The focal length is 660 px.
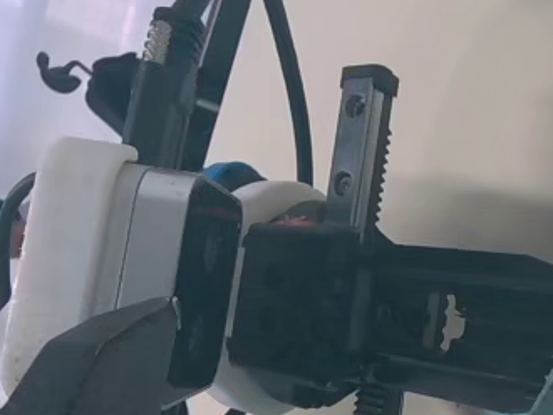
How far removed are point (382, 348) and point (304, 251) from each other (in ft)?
0.096

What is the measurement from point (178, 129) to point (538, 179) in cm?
11.5

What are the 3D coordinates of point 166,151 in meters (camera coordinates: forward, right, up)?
(0.138, -0.022, 0.011)

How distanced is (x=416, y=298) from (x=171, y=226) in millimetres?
57

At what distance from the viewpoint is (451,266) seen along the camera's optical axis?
139 millimetres

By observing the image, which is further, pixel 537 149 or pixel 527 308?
pixel 537 149

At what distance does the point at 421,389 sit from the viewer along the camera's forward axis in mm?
145

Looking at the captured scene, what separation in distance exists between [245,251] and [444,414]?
0.095 meters

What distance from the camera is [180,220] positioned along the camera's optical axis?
0.393 feet

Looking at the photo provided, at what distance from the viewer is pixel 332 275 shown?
150 mm

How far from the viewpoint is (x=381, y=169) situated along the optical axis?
0.571ft

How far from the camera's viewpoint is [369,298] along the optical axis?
0.147 m

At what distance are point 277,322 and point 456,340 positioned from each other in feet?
0.138

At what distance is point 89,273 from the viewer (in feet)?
0.378

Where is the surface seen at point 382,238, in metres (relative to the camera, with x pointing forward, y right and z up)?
(0.158, 0.026, -0.008)

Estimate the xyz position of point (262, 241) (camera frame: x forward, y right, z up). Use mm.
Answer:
(159, -3, -8)

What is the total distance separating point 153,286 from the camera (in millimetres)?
119

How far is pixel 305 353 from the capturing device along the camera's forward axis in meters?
0.149

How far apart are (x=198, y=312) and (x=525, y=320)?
2.63 inches
